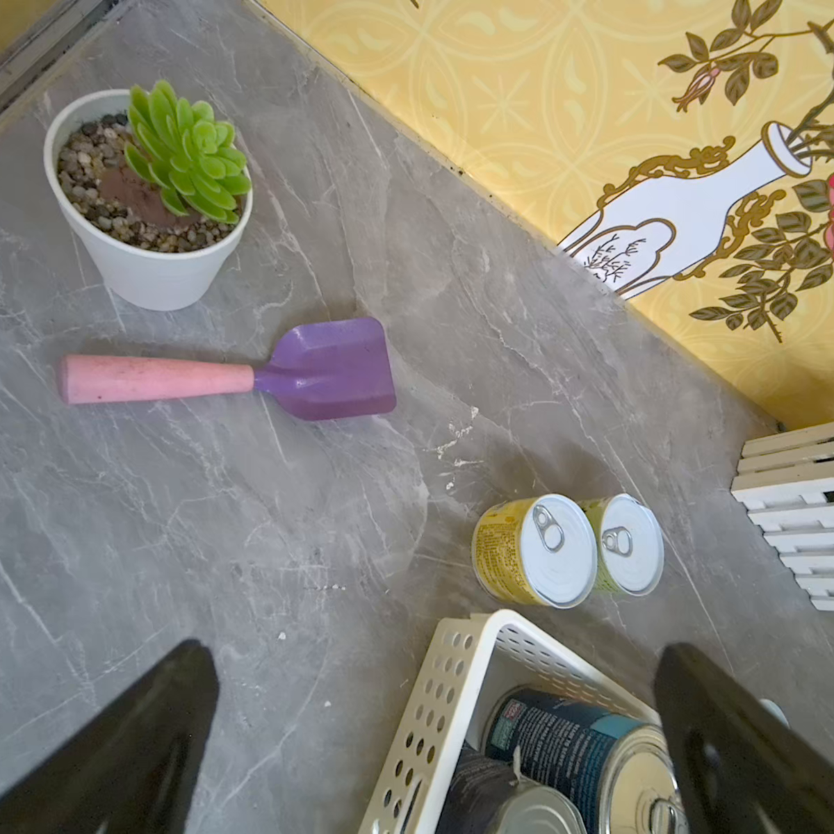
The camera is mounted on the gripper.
**Width of the yellow can at pixel (533, 540) please. A rough figure will do. Reply in plain English.**
0.09 m or so.

**Width of the purple scoop please. A rough figure will do. Reply in plain English.**
0.07 m or so.

**Let me know the length of the purple scoop. A rough figure will do. Reply in plain English.**
0.10 m or so.

